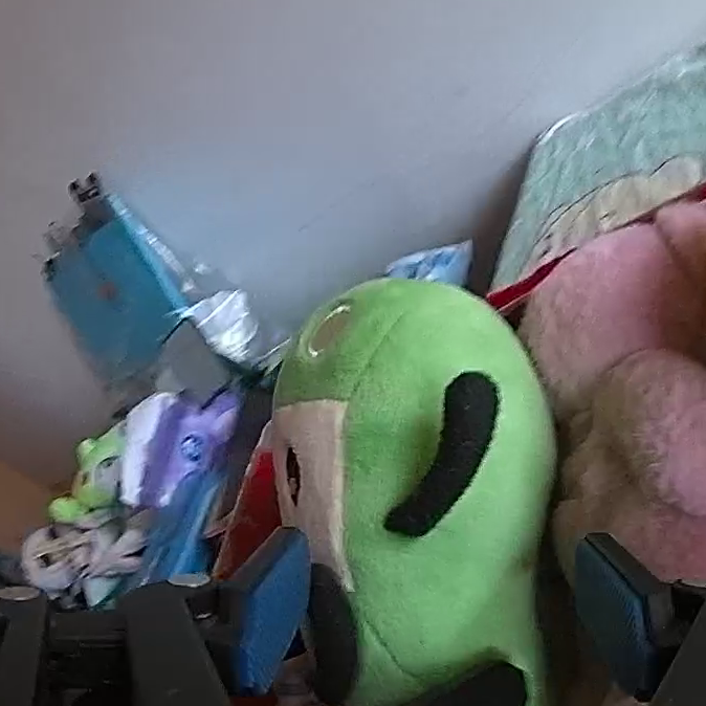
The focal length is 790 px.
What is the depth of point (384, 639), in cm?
16.5
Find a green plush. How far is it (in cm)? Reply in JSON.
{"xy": [415, 447], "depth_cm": 17.2}
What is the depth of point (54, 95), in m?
0.742
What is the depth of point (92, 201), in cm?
81.6
